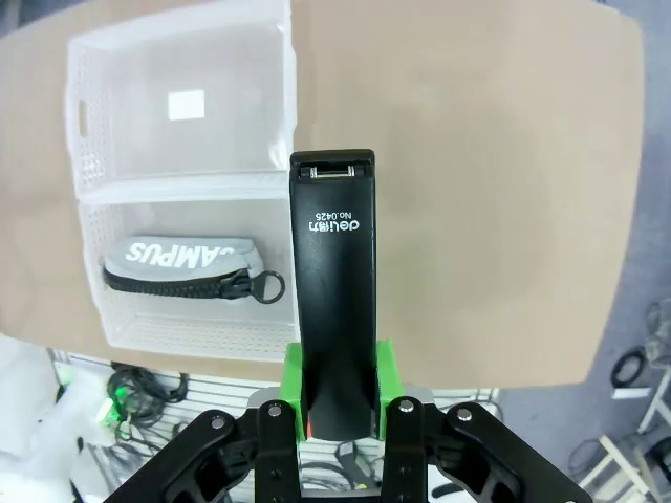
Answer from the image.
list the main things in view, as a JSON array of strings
["stapler", "zip pouch", "white plastic bins", "tan tabletop", "gripper fingers", "cables", "wire rack"]
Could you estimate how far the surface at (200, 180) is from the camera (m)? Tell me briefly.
Looks like 0.436 metres.
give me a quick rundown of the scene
A gripper with green finger pads is holding a black deli stapler over a tan tabletop. To the left are two white plastic bins, the upper one empty apart from a white label and the lower one holding a grey zip pouch. Cables and a wire rack are visible past the table edge.
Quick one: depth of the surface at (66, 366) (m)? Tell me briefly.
The camera is 0.761 metres from the surface at (66, 366).
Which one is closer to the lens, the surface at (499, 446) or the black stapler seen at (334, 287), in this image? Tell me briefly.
The surface at (499, 446), it seems.
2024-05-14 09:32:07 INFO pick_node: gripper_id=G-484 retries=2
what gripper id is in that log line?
G-484
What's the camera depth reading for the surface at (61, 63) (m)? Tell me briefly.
Roughly 0.406 metres from the viewpoint.
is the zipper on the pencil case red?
No, the zipper is black.
